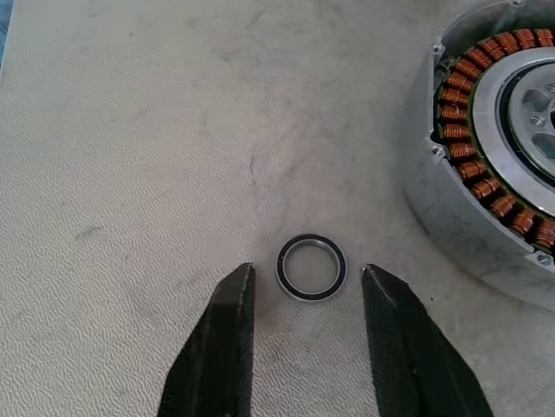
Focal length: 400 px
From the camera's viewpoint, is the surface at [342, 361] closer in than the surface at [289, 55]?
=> yes
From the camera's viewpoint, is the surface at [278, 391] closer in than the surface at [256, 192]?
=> yes
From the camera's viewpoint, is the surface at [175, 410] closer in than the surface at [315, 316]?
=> yes
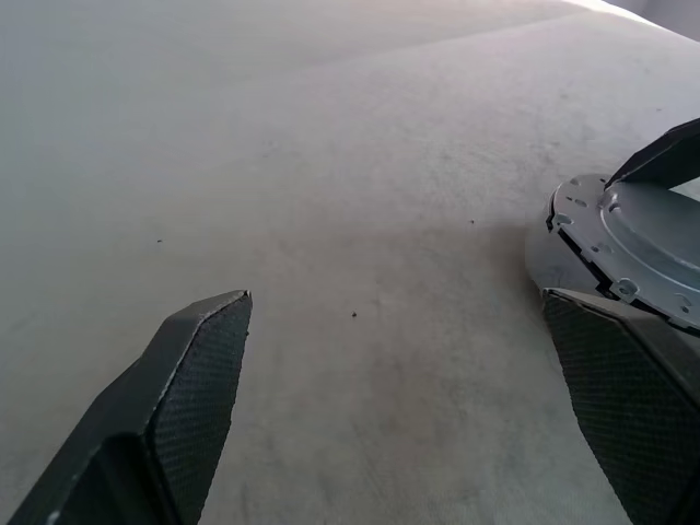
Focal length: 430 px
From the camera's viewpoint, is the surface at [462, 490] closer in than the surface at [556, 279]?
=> yes
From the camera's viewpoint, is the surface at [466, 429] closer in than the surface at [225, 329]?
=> no
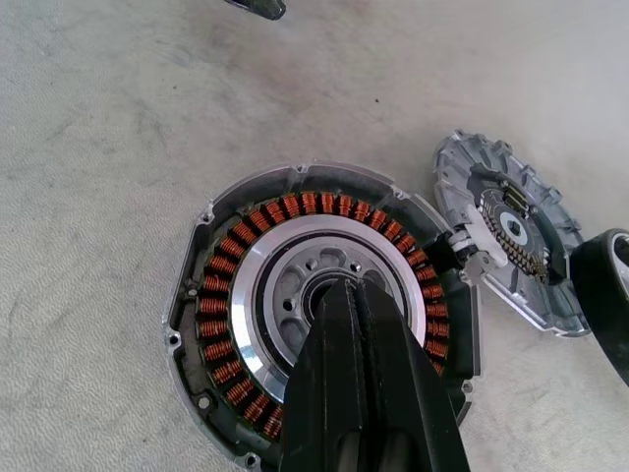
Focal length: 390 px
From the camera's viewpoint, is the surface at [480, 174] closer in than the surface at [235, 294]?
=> no
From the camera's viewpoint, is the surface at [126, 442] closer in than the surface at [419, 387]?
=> no
